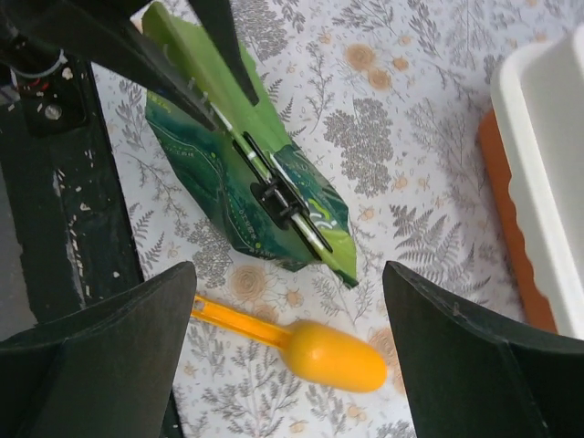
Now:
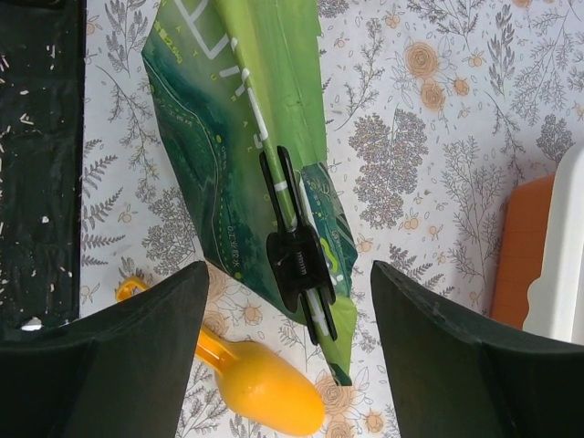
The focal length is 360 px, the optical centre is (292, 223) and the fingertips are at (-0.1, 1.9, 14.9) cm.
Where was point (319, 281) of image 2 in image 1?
[296, 206]
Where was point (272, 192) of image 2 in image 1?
[248, 162]
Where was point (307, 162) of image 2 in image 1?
[277, 148]
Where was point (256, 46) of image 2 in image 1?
[207, 75]
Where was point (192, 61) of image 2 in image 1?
[177, 107]
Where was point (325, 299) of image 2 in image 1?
[311, 222]
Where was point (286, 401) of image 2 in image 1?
[344, 359]
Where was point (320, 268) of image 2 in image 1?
[293, 196]
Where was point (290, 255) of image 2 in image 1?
[271, 194]
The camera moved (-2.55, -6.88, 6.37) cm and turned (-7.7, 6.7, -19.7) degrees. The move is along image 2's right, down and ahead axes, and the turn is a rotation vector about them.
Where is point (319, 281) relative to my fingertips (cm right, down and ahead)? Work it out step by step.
In image 1: (296, 206)
Lens distortion: small
With the camera's turn undone = (296, 206) rotated by (7.7, -6.7, 19.7) degrees = (268, 153)
Disparity in y = 153 - 281 = -128 px
Pixels from centre = 153 - 223 = -70 px
Depth = (focal length × move down - pixels from centre × move ahead) / disparity = (360 × (-6.88) - (-70) × 6.37) / (-128) = (-2476.8 - (-445.9)) / (-128) = -2030.9 / (-128) = 15.9 cm
Right of the camera = (x - centre x) × depth / focal length = (319 - 292) × 15.9 / 360 = 1.2 cm
Down from the camera = (y - centre y) × depth / focal length = (281 - 223) × 15.9 / 360 = 2.6 cm
From the fingertips = (right, down, depth) - fingertips = (1.2, 2.6, 15.9) - (-0.1, 1.9, 14.9) = (1.3, 0.7, 1.0) cm
Would closing now pinch that exact spot? maybe
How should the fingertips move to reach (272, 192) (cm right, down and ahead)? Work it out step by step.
In image 1: (248, 162)
Lens distortion: small
With the camera's turn undone = (248, 162) rotated by (7.7, -6.7, 19.7) degrees = (236, 91)
Disparity in y = 91 - 192 = -101 px
Pixels from centre = 91 - 223 = -132 px
Depth = (focal length × move down - pixels from centre × move ahead) / disparity = (360 × (-6.88) - (-132) × 6.37) / (-101) = (-2476.8 - (-840.84)) / (-101) = -1635.96 / (-101) = 16.2 cm
Right of the camera = (x - centre x) × depth / focal length = (272 - 292) × 16.2 / 360 = -0.9 cm
Down from the camera = (y - centre y) × depth / focal length = (192 - 223) × 16.2 / 360 = -1.4 cm
From the fingertips = (right, down, depth) - fingertips = (-0.9, -1.4, 16.2) - (-0.1, 1.9, 14.9) = (-0.8, -3.3, 1.3) cm
Would closing now pinch that exact spot? no
